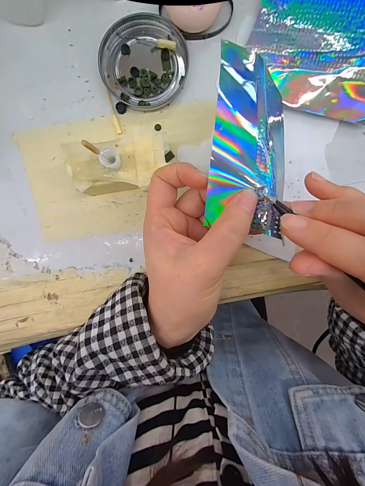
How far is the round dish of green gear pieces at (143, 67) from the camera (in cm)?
19.5
